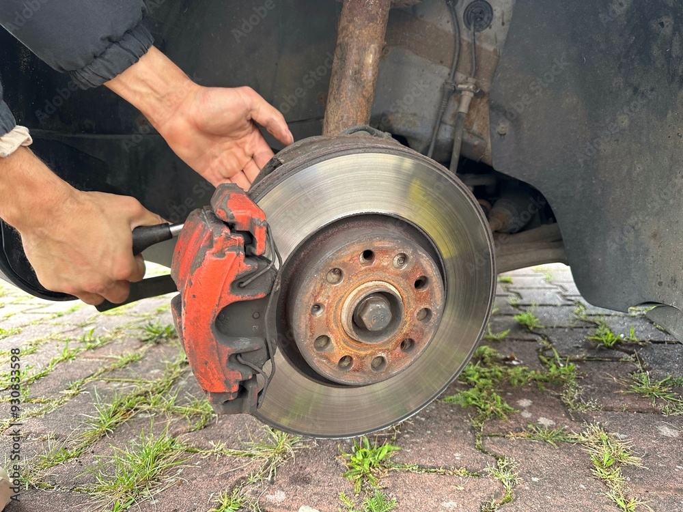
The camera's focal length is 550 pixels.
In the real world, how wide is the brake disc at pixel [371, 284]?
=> 12.7 inches.
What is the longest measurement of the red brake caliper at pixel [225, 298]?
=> 8.7 inches.
